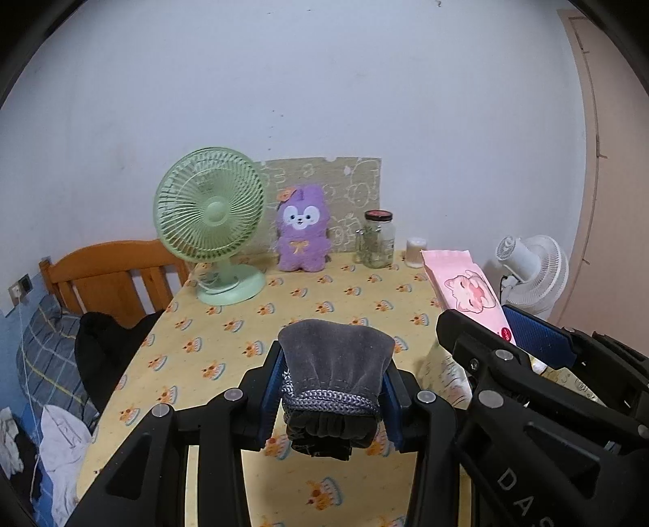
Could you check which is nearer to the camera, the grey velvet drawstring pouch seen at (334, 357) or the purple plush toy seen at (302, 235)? the grey velvet drawstring pouch
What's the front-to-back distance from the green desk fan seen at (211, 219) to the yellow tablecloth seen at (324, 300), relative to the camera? around 136 millimetres
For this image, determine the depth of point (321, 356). around 93 millimetres
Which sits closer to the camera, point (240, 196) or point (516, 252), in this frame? point (240, 196)
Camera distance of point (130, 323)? around 760 millimetres
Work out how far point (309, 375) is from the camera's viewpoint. around 88 millimetres
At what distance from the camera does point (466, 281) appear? around 123 millimetres
